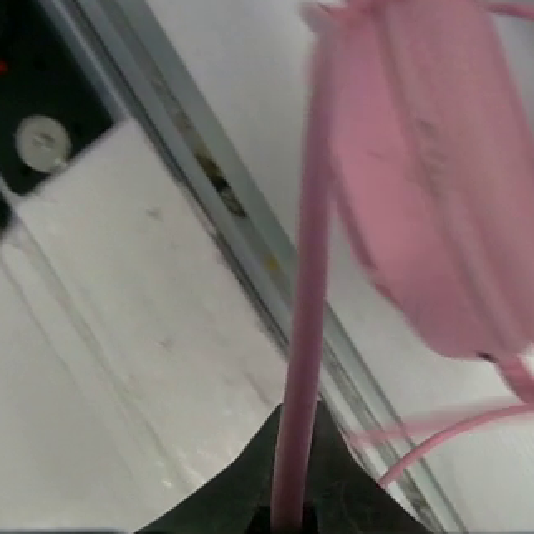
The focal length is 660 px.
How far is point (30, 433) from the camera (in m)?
0.389
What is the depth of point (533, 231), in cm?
16.3
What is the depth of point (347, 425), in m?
0.343
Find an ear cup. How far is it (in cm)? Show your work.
Location: (443, 194)
Endpoints: (382, 5), (492, 355)
Apparent size = √((492 - 382)² + (355 - 5)²) = 367 px
Physical size ≈ 9.3 cm
Distance from the camera = focal length × physical size / apparent size = 660 × 9.3 / 367 = 16.7 cm
